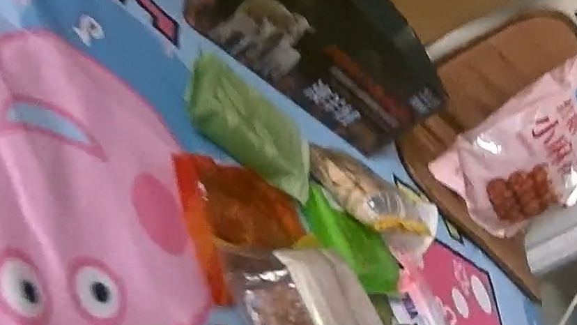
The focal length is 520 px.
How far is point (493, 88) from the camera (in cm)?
53.8
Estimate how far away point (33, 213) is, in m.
0.153
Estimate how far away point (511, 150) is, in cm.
51.0
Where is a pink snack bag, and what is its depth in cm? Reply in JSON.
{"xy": [564, 132], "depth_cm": 49.1}
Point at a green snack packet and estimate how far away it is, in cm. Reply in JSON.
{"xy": [227, 107], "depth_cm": 23.7}
